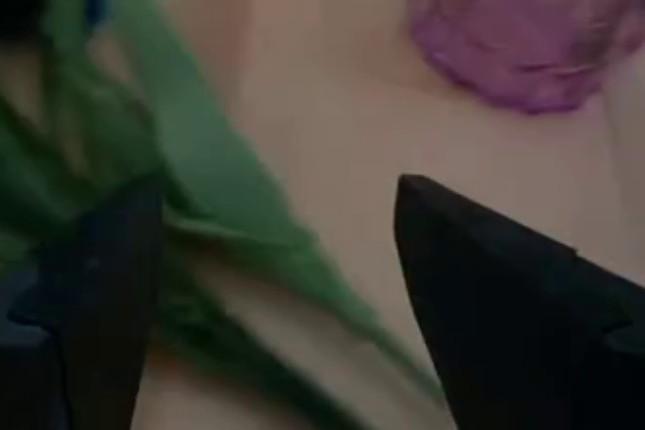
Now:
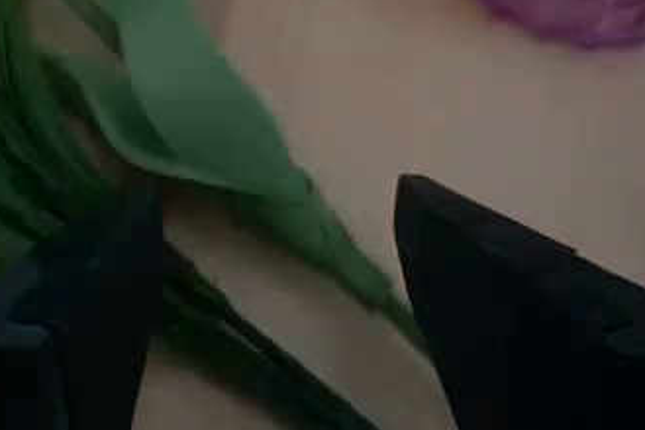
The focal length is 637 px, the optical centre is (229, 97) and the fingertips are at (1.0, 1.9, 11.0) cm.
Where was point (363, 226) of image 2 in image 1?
[355, 268]
